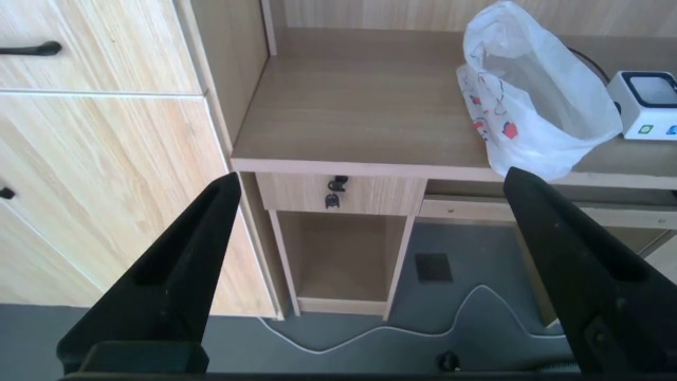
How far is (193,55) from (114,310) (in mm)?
394

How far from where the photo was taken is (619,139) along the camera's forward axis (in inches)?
22.05

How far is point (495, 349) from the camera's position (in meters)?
0.958

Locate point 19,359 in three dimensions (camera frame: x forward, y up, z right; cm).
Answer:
(92.3, -42.3, -83.8)

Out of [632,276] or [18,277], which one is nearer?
[632,276]

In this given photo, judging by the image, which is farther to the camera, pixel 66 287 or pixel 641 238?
pixel 66 287

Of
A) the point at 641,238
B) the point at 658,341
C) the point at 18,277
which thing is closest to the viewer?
the point at 658,341

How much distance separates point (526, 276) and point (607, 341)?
1.156 metres

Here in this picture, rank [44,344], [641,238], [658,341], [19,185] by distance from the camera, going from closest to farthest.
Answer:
1. [658,341]
2. [19,185]
3. [641,238]
4. [44,344]

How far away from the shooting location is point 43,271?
788mm

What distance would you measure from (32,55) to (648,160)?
837 millimetres

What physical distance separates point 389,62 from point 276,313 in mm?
675

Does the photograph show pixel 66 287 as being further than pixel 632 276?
Yes

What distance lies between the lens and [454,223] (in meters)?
1.214

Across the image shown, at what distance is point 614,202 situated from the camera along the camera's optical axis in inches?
23.44

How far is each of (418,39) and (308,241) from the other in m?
0.611

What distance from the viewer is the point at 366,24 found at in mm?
764

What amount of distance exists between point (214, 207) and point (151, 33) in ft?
1.195

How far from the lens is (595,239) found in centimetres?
9.2

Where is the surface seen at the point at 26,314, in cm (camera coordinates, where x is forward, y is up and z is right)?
(99.2, -33.1, -88.4)

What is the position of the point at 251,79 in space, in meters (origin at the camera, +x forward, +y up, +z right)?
(0.597, 0.203, -0.148)

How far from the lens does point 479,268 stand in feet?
3.608

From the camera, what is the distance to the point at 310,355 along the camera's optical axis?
94.5 centimetres
